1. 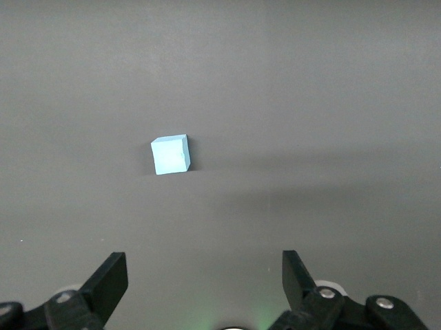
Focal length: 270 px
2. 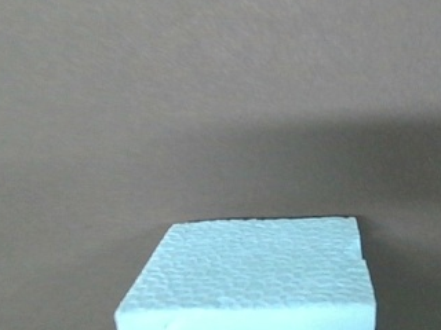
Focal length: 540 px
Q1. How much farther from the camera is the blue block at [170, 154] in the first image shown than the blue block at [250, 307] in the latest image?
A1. 0.369 m

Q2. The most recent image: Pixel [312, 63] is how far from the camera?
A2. 0.164 m

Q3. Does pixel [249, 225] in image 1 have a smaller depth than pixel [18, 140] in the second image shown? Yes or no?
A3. no

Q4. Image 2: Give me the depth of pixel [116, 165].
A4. 0.183 m

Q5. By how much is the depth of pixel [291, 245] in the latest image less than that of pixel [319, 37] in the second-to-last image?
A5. 0.337 m

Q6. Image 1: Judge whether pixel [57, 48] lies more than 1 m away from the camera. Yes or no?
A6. no

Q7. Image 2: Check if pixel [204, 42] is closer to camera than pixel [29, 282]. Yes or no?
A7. yes

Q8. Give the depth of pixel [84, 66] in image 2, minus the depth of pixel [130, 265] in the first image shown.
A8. -0.442 m

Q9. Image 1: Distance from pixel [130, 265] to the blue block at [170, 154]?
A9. 0.308 m

